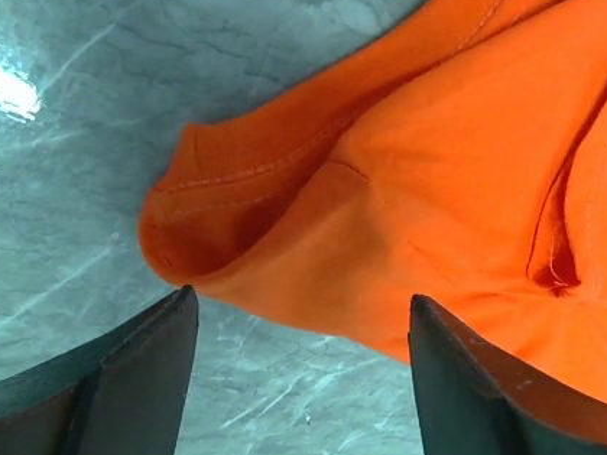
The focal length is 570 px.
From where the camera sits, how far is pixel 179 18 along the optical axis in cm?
15.4

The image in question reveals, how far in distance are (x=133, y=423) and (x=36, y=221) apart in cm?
9.3

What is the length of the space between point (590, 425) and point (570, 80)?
0.490 ft

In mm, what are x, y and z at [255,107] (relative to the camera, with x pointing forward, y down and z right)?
(173, -36, -14)

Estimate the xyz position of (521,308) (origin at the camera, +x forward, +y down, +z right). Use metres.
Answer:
(0.237, 0.034, 0.093)

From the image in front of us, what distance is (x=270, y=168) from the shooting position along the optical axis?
0.172 metres

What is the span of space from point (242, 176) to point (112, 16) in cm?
5.5

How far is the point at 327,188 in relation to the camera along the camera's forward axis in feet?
0.555

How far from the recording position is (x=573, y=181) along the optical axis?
0.685ft

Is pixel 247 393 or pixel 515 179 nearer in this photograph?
pixel 515 179

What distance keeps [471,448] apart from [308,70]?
0.121 m

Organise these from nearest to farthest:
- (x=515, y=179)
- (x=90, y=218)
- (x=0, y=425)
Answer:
(x=0, y=425) < (x=90, y=218) < (x=515, y=179)

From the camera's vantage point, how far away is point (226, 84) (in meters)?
0.167

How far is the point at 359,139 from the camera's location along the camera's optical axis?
16.7cm

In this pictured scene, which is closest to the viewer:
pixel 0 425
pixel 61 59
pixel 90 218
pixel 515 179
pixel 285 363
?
pixel 0 425

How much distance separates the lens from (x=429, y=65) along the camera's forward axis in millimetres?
174

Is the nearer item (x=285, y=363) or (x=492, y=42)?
(x=492, y=42)

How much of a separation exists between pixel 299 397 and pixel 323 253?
9.6 cm

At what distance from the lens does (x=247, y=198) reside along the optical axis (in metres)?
0.173

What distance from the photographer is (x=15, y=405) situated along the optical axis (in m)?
0.075

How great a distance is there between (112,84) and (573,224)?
17.2cm

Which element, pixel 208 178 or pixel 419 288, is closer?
pixel 208 178

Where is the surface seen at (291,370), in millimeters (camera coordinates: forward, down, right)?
(236, 60, -5)
